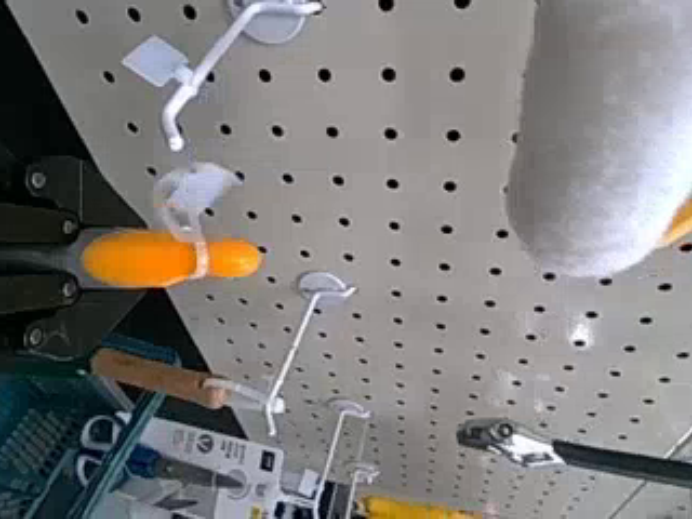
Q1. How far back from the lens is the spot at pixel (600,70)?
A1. Roughly 86 mm.

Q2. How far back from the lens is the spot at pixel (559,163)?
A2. Roughly 104 mm.

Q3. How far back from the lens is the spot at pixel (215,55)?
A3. Roughly 158 mm.

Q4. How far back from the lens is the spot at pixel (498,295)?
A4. Roughly 284 mm.

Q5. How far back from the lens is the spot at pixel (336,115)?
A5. Roughly 223 mm.

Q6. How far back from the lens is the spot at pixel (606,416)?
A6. Roughly 351 mm.

